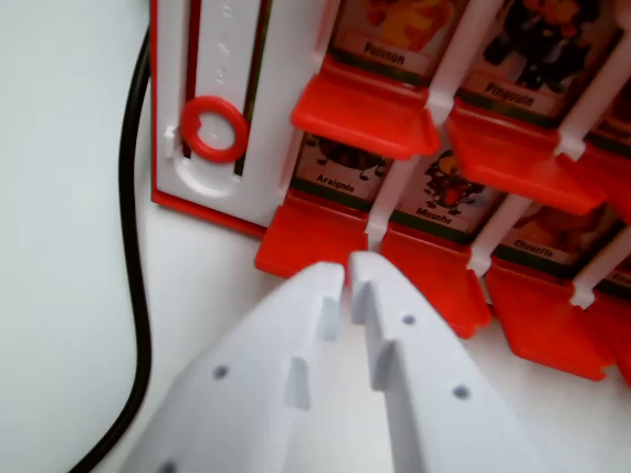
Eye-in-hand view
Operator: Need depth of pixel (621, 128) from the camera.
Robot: I'd say 9.0 cm.
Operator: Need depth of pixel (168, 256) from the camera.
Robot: I'd say 12.8 cm.
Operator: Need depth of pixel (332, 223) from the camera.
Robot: I'd say 11.0 cm.
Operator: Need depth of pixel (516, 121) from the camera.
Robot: I'd say 9.0 cm.
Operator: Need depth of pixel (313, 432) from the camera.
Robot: I'd say 12.4 cm.
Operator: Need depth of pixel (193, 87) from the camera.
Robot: I'd say 10.0 cm.
